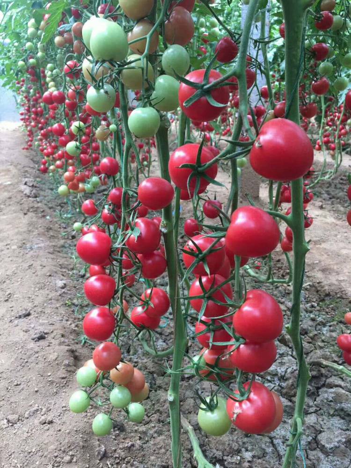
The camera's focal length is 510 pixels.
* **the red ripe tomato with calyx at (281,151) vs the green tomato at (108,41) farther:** the green tomato
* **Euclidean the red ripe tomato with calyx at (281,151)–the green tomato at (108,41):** 21.8cm
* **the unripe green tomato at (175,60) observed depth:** 55.4cm
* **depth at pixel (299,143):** 44.6cm
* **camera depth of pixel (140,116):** 55.7cm
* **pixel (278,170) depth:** 45.0cm
